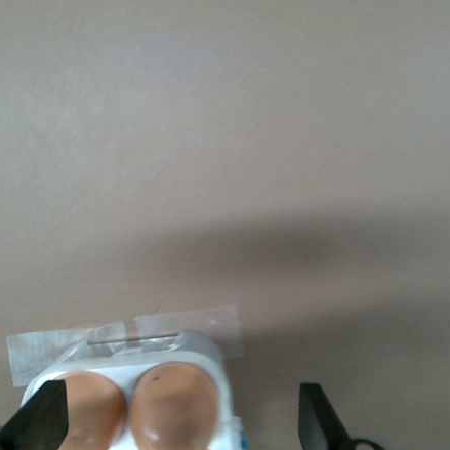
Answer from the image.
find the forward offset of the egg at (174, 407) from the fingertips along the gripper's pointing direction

0.8cm

